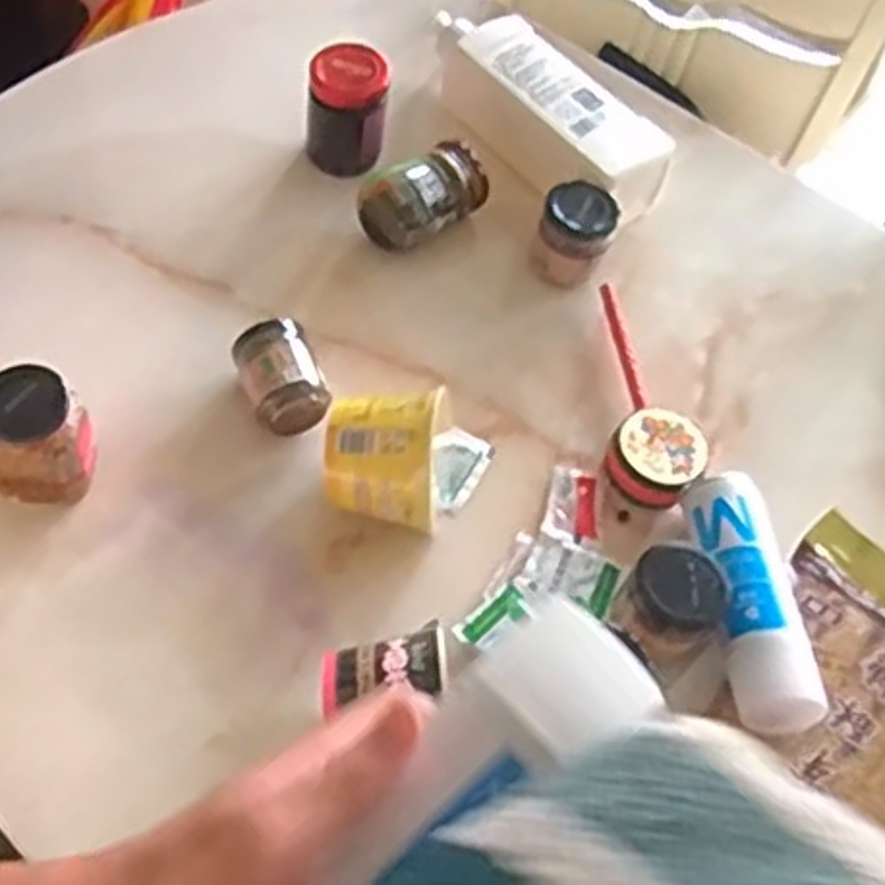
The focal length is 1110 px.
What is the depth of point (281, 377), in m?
0.790
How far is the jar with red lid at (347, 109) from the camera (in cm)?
95.7
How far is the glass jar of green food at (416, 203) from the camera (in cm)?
92.5
